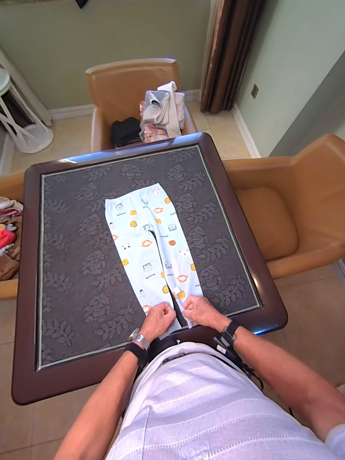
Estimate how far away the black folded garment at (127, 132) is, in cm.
123.1
